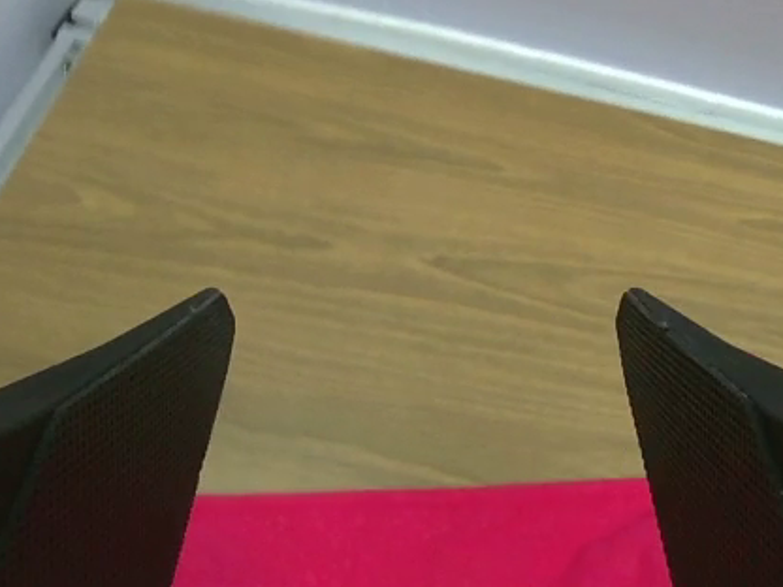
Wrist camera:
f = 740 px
Lateral offset, tool tip to the cloth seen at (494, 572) (cm)?

right by 2.5 centimeters

How much does the wrist need to advance for the fingertips to be even with the cloth (cm)?

0.6 centimeters

